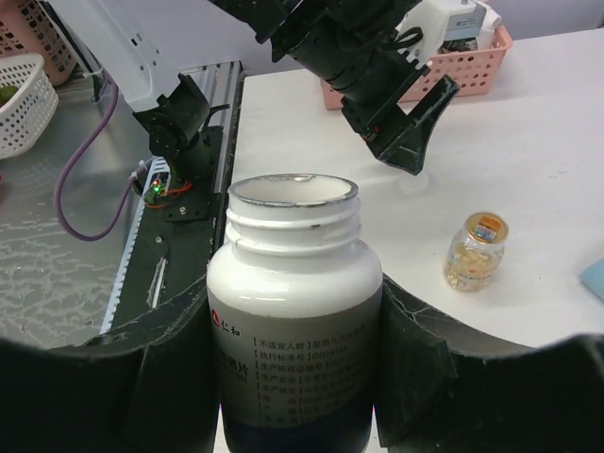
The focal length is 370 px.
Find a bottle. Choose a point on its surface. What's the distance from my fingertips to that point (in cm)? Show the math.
Where the fingertips would meet: pixel (297, 269), depth ≈ 14.9 cm
Bottle: pixel (294, 283), depth ≈ 8.7 cm
Forward = object depth - fingertip depth = 8.7 - 14.9 = -6.2 cm
Right of the fingertips ≈ 0.0 cm
Down from the fingertips ≈ -0.4 cm
Distance = √(forward² + right² + down²) = √((-6.2)² + 0.0² + (-0.4)²) = 6.2 cm
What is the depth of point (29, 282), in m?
0.495
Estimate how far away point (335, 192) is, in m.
0.097
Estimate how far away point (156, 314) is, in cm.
9.2
